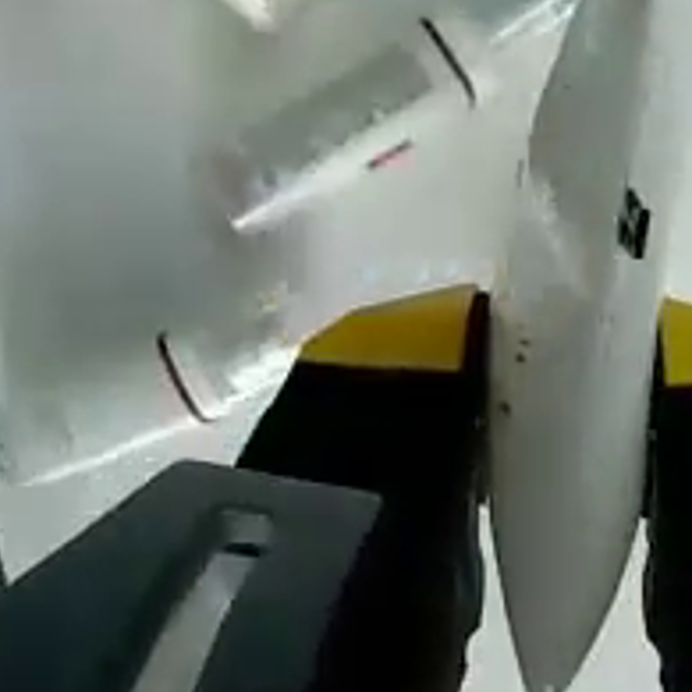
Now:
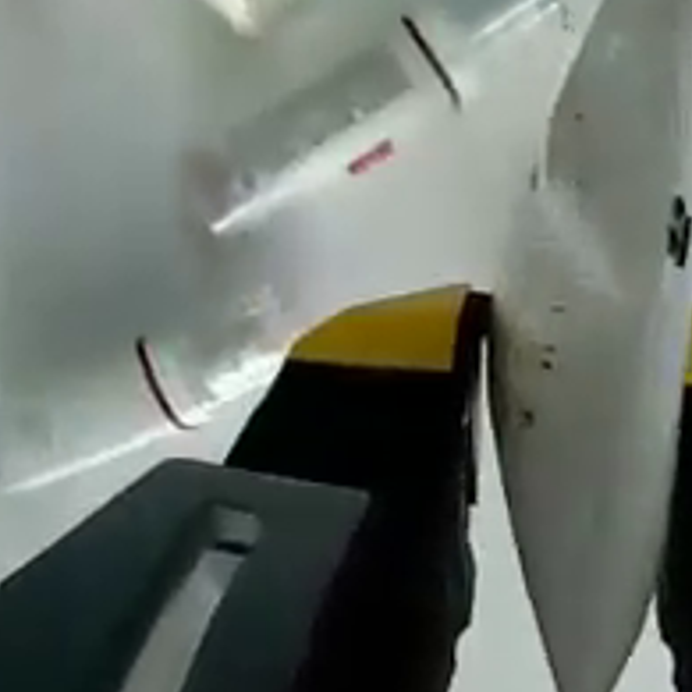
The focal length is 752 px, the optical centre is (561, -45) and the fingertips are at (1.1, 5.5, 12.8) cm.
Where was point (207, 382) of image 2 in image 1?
[228, 376]
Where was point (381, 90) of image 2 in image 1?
[401, 90]
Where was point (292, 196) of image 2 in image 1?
[311, 195]
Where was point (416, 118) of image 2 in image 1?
[435, 118]
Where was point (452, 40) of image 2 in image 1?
[471, 41]
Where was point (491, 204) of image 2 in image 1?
[501, 203]
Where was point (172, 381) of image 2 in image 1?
[193, 374]
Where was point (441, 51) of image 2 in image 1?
[461, 52]
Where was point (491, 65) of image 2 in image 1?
[507, 66]
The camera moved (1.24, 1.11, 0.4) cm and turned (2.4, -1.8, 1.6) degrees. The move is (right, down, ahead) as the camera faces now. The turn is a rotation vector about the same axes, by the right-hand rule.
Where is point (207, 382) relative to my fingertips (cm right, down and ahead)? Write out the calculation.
In image 1: (228, 376)
Lens distortion: too large to triangulate
Depth by eye ≈ 16.0 cm
Right of the camera ≈ -9.4 cm
Down from the camera ≈ 11.4 cm
Offset = (right, down, depth) - fingertips = (-9.4, 11.4, 16.0) - (1.1, 5.5, 12.8) = (-10.5, 5.9, 3.2) cm
If I closed now, would that point be between the fingertips? no
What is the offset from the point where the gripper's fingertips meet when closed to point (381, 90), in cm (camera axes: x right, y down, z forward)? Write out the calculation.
In image 1: (401, 90)
Lens distortion: small
Without the rotation = (401, 90) rotated by (-2.4, 1.8, -1.6) degrees = (429, 126)
Parallax in x = 429 - 381 = 48 px
Pixels from centre = 429 - 561 = -132 px
Depth = (focal length · move right - pixels from centre · move ahead) / parallax = (752 · 1.24 - (-132) · 0.4) / 48 = (932.48 - (-52.8)) / 48 = 985.28 / 48 = 20.5 cm
Right of the camera ≈ -5.1 cm
Down from the camera ≈ 3.8 cm
Offset = (right, down, depth) - fingertips = (-5.1, 3.8, 20.5) - (1.1, 5.5, 12.8) = (-6.2, -1.7, 7.7) cm
If I closed now, would that point be between the fingertips? no
